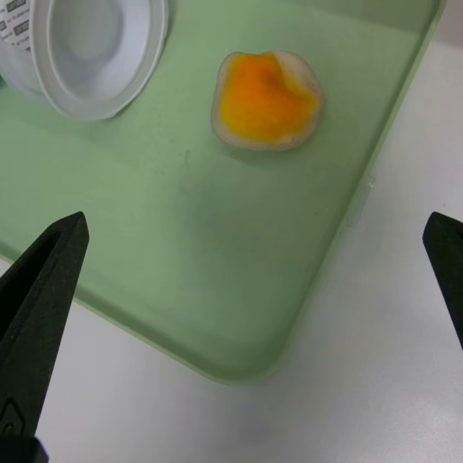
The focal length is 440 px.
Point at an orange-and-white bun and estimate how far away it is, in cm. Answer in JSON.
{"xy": [268, 100], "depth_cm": 22.7}
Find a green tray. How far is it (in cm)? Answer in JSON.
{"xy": [217, 217], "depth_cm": 26.7}
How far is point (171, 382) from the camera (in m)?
0.261
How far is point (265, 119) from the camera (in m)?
0.229
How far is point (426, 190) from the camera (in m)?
0.237
